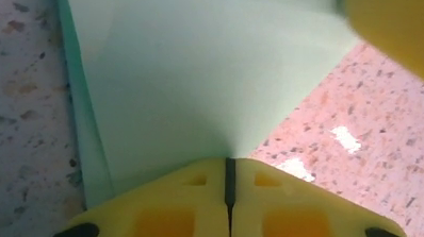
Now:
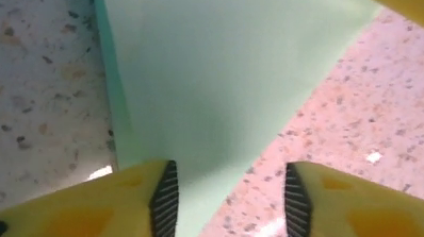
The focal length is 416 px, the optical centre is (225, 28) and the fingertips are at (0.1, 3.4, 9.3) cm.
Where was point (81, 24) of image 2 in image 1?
[32, 21]
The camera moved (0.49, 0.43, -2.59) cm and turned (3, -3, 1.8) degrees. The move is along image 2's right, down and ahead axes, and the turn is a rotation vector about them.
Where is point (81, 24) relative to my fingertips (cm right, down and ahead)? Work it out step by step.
In image 1: (32, 21)
Lens distortion: small
Without the rotation = (32, 21) rotated by (-3, 3, -1.8) degrees = (58, 48)
Parallax in y = 48 − 24 = 24 px
Pixels from centre = 48 − 28 = 20 px
Depth = (focal length × move down − pixels from centre × move ahead) ÷ parallax = (416 × 0.43 − 20 × (-2.59)) ÷ 24 = (178.88 − (-51.8)) ÷ 24 = 230.68 ÷ 24 = 9.6 cm
Right of the camera = (x − centre x) × depth ÷ focal length = (81 − 225) × 9.6 ÷ 416 = -3.3 cm
Down from the camera = (y − centre y) × depth ÷ focal length = (24 − 28) × 9.6 ÷ 416 = -0.1 cm
From the fingertips = (right, down, depth) − fingertips = (-3.3, -0.1, 9.6) − (0.1, 3.4, 9.3) = (-3.4, -3.5, 0.3) cm
Between the fingers? no
